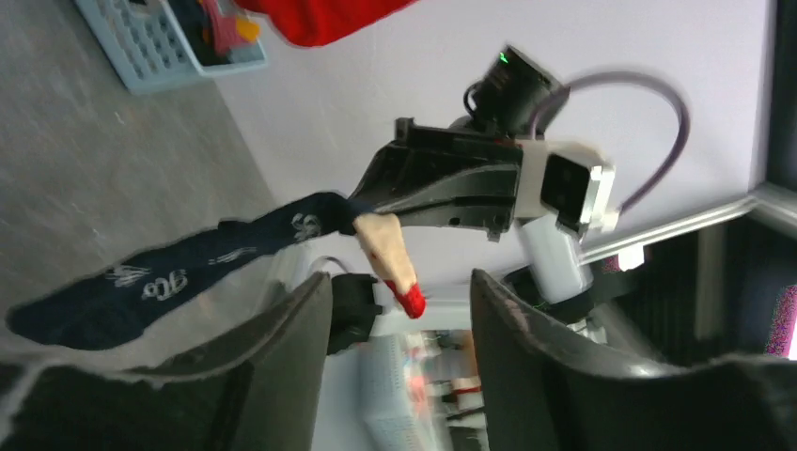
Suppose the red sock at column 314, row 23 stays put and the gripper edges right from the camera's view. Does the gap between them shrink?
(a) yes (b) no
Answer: b
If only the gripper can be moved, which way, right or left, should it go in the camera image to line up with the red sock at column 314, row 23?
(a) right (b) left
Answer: b
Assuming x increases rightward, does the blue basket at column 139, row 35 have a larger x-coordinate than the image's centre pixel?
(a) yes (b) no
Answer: b
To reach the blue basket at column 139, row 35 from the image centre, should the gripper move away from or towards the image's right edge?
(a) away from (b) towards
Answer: a
